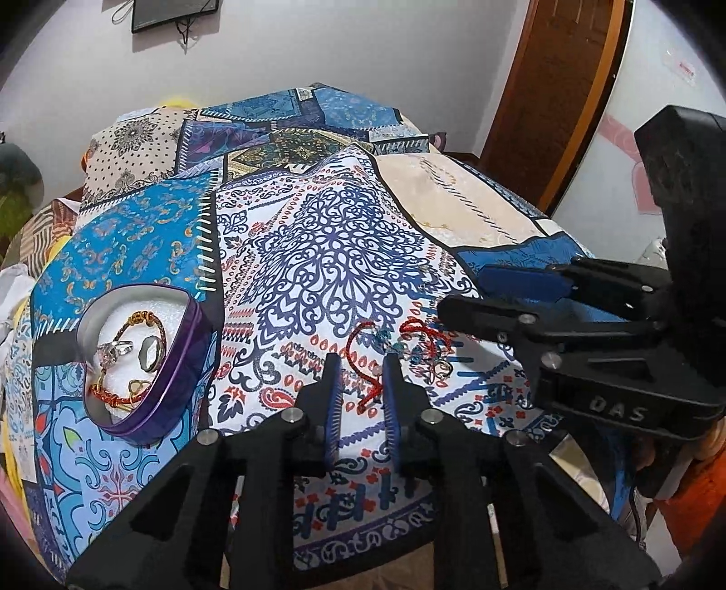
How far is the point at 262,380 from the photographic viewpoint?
0.371ft

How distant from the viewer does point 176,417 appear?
0.393 ft

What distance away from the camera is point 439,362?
131 mm

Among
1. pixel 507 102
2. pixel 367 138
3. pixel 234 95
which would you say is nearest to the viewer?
pixel 367 138

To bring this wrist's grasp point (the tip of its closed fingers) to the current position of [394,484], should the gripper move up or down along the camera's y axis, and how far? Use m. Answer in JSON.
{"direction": "down", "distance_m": 0.038}

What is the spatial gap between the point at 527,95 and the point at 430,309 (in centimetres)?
208.7

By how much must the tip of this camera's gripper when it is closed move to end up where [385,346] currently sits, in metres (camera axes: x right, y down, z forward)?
(0.010, -0.009, 0.002)

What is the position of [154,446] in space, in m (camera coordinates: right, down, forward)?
(-0.121, 0.089, 0.108)

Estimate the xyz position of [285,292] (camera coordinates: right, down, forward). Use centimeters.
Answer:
(-4.1, 0.0, 14.0)

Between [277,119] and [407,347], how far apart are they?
0.658 metres

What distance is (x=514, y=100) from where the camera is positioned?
1.420 metres

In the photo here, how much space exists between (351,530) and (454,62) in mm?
2047

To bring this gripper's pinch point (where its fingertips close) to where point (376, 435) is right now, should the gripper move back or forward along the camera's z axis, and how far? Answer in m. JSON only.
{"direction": "back", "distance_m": 0.026}

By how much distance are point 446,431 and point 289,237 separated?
0.498 ft

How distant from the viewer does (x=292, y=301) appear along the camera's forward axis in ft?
0.449

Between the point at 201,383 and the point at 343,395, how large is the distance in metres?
0.086

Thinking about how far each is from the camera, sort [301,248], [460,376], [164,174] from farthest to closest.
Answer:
[164,174] → [301,248] → [460,376]

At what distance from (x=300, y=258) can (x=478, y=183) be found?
27.6 cm

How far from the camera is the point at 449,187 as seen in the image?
30.7 centimetres

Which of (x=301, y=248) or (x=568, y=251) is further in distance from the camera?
(x=568, y=251)

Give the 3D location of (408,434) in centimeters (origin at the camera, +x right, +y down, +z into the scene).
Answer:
(1.3, 4.1, 7.4)

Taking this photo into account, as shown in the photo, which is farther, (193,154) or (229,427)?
(193,154)

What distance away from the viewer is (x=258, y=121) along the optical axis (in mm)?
534

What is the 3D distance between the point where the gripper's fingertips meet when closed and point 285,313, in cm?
4.6

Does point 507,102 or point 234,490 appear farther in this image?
point 507,102

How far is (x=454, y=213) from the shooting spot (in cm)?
25.5

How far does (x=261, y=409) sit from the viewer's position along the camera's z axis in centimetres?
10.6
